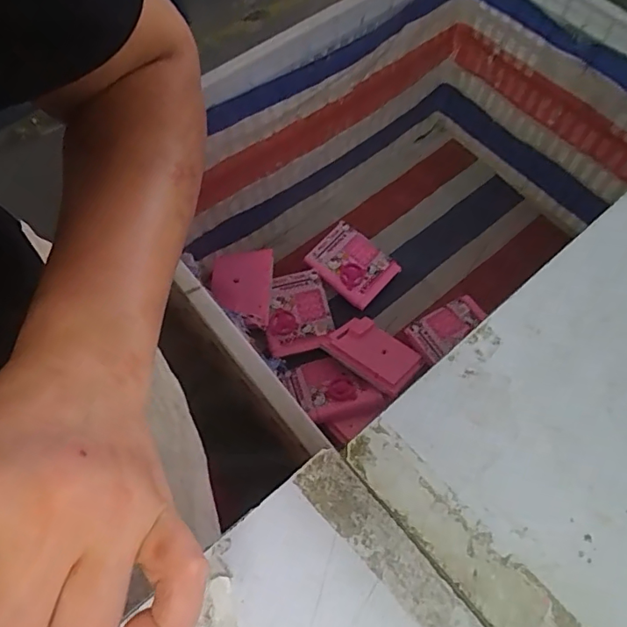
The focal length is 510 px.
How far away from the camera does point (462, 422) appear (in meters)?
0.269

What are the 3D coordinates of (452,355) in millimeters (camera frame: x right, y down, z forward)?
(78, 24, 288)

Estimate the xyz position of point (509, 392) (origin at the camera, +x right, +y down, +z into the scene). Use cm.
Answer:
(10.7, 4.3, 27.9)

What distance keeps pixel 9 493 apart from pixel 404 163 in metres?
1.141

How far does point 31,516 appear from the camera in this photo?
151mm

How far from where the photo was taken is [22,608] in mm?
147

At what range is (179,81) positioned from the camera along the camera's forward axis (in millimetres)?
297

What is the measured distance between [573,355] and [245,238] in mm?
867

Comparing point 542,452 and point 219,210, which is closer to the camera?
point 542,452

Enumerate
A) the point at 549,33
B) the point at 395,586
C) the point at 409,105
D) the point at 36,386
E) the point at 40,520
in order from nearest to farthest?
the point at 40,520
the point at 36,386
the point at 395,586
the point at 549,33
the point at 409,105

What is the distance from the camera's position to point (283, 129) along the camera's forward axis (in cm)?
89.1

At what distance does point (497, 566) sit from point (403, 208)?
970 millimetres

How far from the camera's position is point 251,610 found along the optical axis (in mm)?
239

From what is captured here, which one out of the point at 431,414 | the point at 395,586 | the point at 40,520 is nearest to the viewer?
the point at 40,520

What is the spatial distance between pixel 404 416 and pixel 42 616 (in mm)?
179

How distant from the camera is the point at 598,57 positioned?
0.840m

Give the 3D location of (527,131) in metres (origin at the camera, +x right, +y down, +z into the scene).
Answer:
(0.429, -0.365, 1.032)

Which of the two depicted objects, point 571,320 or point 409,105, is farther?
point 409,105

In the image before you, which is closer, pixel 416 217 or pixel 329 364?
pixel 329 364

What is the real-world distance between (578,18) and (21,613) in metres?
1.016

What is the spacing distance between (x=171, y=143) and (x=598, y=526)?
11.59 inches

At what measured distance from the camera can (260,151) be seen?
2.973 ft

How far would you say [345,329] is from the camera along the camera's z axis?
94.4 centimetres
